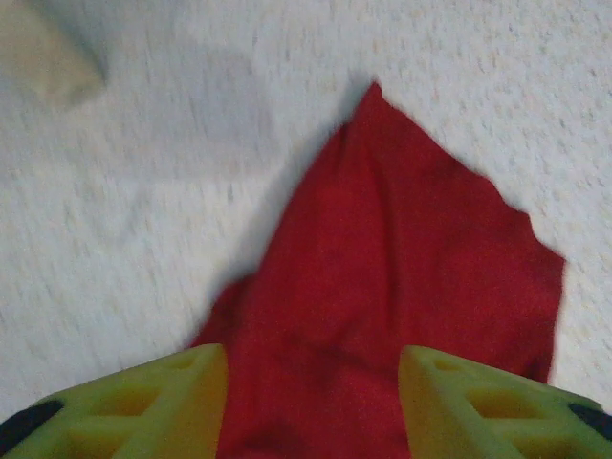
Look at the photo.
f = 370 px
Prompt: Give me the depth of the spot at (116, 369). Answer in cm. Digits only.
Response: 21.9

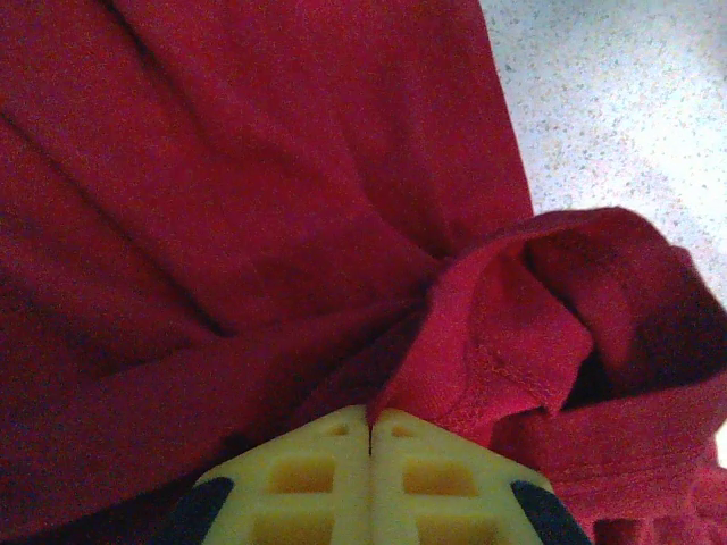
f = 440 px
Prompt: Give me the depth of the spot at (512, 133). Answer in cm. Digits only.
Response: 21.7

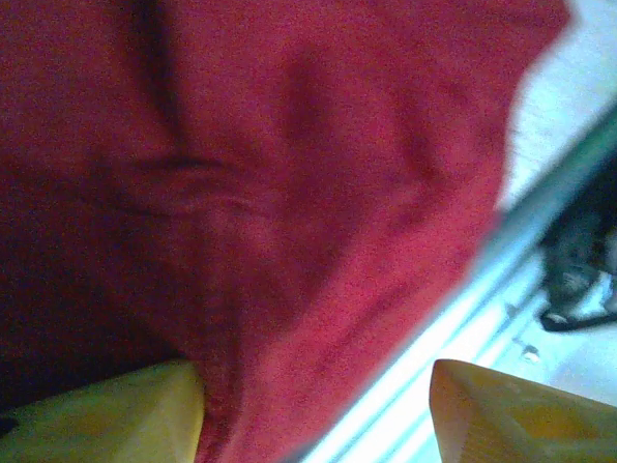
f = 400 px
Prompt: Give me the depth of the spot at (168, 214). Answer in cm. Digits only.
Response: 9.5

